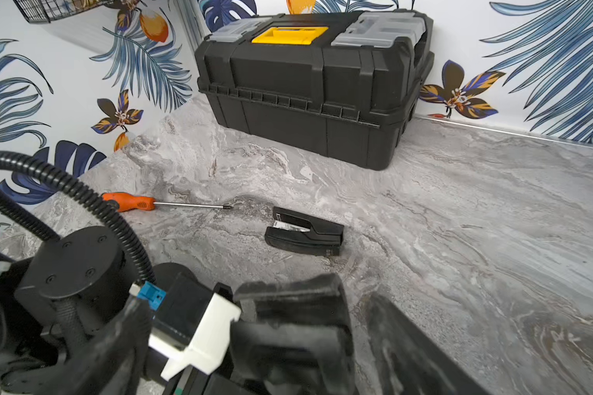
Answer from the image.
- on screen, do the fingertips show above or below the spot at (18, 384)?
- The fingertips appear above the spot at (18, 384) in the 2D image.
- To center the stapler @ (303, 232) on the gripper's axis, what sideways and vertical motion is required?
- The gripper should go 2.1 inches right and 5.8 inches down.
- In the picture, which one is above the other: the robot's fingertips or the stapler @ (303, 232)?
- The stapler @ (303, 232) appears above the robot's fingertips in the picture.
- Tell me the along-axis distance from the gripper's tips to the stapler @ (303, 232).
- 8.5 inches more.
